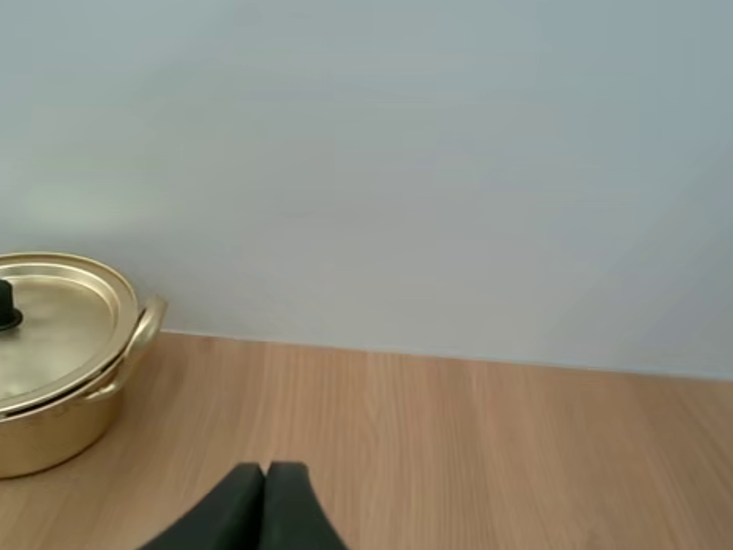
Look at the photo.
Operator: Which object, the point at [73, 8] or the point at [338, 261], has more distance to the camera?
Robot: the point at [338, 261]
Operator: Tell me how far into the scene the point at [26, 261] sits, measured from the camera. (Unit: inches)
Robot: 16.6 inches
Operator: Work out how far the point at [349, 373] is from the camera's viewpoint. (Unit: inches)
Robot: 18.9 inches
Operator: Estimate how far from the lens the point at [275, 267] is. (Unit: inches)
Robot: 18.4 inches
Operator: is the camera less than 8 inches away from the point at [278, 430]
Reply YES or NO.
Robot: NO
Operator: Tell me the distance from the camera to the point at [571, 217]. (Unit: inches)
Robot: 17.3 inches
